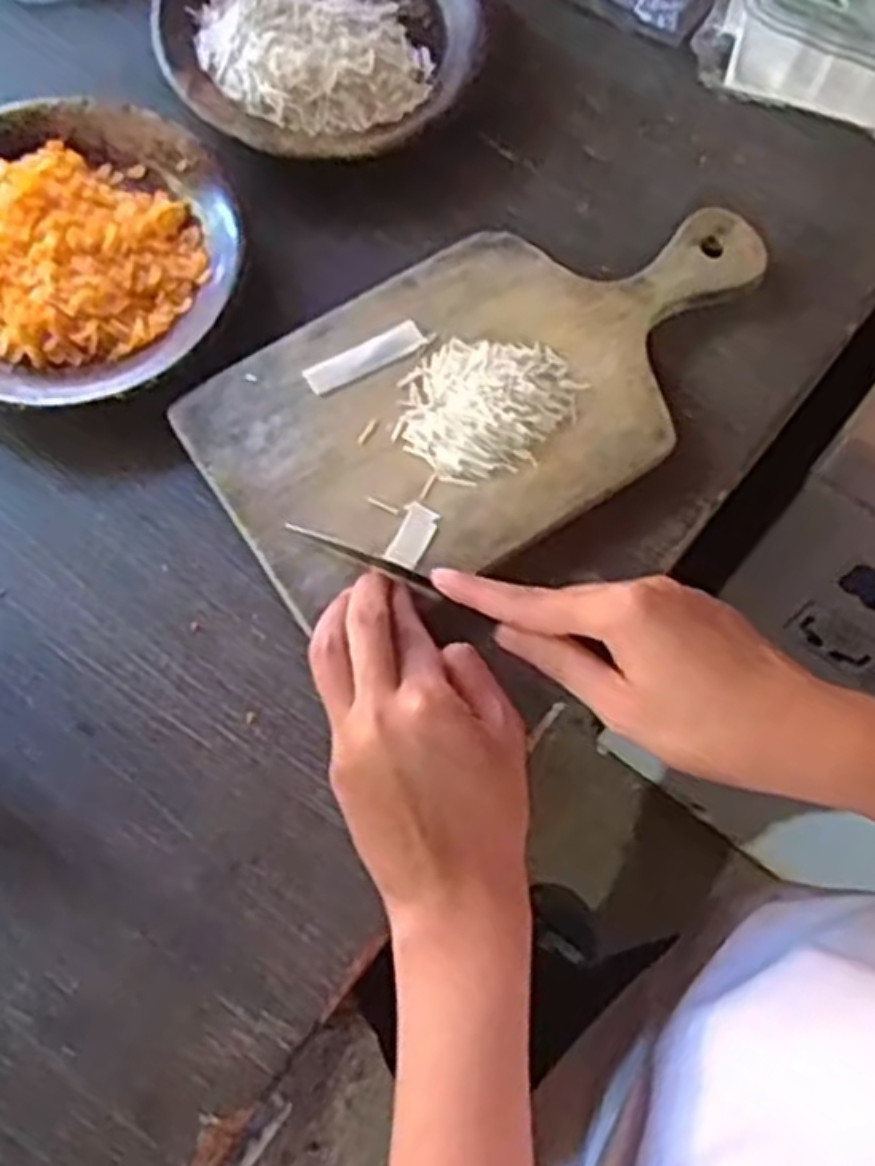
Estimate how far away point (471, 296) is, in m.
0.52
